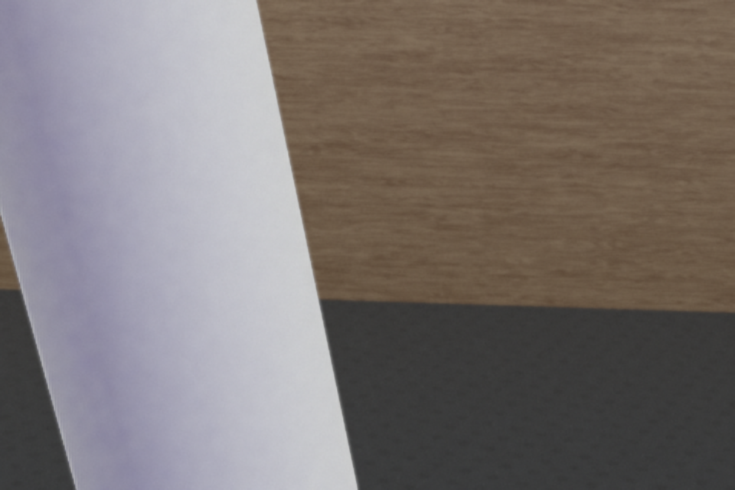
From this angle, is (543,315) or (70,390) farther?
(543,315)

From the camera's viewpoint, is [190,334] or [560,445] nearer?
[190,334]

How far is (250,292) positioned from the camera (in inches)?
16.35

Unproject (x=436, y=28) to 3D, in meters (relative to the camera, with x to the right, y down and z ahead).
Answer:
(0.150, -0.468, 3.441)

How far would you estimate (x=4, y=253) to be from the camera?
3.663 metres

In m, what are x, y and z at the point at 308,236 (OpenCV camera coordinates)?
(-0.134, -0.020, 3.597)

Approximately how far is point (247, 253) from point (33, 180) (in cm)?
5.7

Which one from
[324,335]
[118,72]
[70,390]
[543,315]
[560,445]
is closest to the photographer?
[118,72]

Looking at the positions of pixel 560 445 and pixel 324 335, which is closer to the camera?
pixel 324 335

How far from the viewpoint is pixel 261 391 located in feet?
1.387

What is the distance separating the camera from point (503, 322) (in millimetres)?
3496

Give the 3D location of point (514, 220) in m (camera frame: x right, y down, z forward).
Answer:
(0.327, -0.054, 3.552)

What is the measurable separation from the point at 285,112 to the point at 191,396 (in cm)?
312.4

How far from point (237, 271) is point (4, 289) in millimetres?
3371

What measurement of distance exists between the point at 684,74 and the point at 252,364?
3120mm

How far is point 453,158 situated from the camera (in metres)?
3.521

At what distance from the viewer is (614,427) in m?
2.944

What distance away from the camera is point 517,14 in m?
3.420

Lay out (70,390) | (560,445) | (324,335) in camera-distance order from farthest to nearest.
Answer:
(560,445), (324,335), (70,390)

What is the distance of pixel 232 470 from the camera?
16.67 inches

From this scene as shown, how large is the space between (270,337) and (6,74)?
0.096 meters

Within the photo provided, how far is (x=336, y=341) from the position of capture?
3.374m
